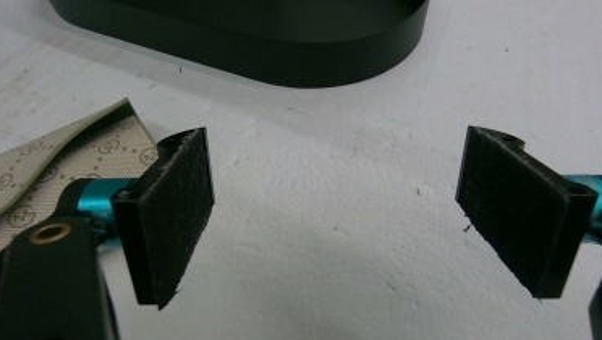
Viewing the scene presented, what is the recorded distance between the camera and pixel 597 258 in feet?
0.451

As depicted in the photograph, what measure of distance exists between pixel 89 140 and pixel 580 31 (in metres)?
0.299

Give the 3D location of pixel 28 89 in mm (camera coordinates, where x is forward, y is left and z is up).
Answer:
(209, 161, 48)

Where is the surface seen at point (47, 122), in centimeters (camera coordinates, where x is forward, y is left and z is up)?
(19.3, 13.9, 2.6)

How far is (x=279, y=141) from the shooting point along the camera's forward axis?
0.180 m

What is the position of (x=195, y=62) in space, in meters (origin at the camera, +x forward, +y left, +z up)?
(0.219, 0.066, 0.067)

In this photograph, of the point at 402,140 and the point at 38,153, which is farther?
the point at 402,140

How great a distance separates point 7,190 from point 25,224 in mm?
14

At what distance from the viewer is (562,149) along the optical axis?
6.75 inches

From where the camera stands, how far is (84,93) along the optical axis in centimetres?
20.6

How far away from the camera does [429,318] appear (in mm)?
128

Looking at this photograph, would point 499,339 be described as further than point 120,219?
Yes

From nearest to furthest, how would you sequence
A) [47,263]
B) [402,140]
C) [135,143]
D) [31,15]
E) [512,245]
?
[47,263]
[512,245]
[135,143]
[402,140]
[31,15]

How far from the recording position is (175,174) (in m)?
0.084

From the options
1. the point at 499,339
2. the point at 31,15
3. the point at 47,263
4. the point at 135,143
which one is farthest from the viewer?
the point at 31,15

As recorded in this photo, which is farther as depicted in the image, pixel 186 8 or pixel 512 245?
pixel 186 8

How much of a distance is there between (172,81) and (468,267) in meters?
0.185

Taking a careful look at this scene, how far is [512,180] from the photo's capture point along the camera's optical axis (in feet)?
0.274

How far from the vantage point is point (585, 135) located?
0.177 metres

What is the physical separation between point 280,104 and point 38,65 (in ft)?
0.523

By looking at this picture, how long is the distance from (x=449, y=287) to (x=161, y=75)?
193 millimetres

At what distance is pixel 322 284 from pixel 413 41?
0.515 feet

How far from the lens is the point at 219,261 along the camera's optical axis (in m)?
0.144
